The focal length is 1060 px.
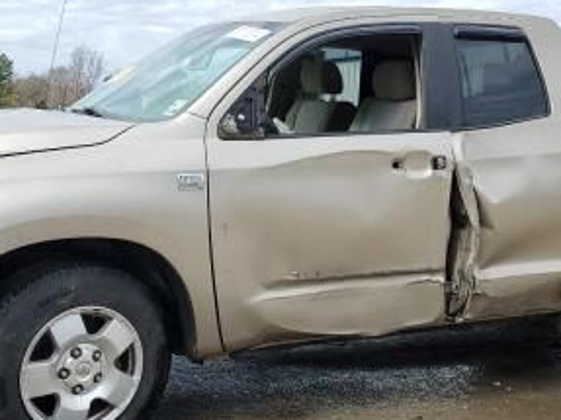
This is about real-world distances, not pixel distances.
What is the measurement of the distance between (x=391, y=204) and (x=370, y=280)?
366mm

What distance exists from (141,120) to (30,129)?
0.54 metres

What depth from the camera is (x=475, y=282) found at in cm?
512

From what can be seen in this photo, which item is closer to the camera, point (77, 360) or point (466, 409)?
point (77, 360)

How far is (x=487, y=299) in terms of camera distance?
17.0 ft

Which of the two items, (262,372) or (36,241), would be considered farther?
(262,372)

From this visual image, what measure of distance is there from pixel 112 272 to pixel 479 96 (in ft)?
6.77

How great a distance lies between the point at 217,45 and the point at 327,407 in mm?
1862

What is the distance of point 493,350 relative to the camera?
6556 millimetres

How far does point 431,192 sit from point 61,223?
1742 mm

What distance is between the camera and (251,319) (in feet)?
15.3

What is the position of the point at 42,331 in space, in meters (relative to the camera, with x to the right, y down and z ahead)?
(-0.96, 0.49, 4.28)

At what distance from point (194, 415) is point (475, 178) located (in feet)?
5.78

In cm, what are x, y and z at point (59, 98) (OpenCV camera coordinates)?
(-211, -106, 1019)

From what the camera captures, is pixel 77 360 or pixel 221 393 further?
pixel 221 393

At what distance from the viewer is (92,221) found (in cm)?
429

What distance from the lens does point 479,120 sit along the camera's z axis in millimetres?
5229

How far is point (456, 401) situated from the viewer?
5393 millimetres

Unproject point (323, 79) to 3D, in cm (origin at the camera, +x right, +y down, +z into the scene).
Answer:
(22, -66, 534)

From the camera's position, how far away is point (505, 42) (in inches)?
215

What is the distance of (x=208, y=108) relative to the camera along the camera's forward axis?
15.2 feet
